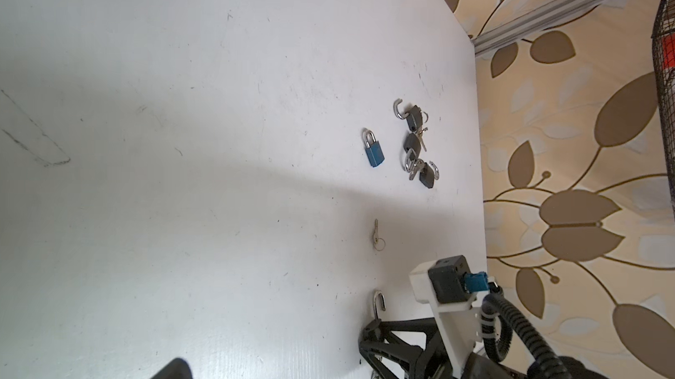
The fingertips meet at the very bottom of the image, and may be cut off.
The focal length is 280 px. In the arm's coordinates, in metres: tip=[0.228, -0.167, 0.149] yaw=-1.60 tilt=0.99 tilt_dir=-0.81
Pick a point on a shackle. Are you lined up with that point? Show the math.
Shackle: pixel (379, 301)
Going straight down, the gripper lands at: (177, 323)
Offset right in the picture ~ 0.234 m
Offset up in the picture ~ -0.006 m (as if seen from straight overhead; perspective puts the point's pixel above the landing spot)
Picture right, in the arm's axes = (cos(yaw), sin(yaw)) = (cos(-1.60), sin(-1.60)) = (-0.029, -1.000)
Picture up, in the arm's axes = (-sin(yaw), cos(yaw)) = (1.000, -0.029)
Move = offset right * picture right + offset up * picture up = 0.234 * (-0.029, -1.000) + (-0.006) * (1.000, -0.029) = (-0.013, -0.234) m
New position = tip + move = (0.228, -0.167) + (-0.013, -0.234) = (0.215, -0.401) m
Distance to move = sqrt((-0.013)**2 + (-0.234)**2) = 0.234 m
Lined up (within 0.02 m)? 0.234 >= 0.02, so no
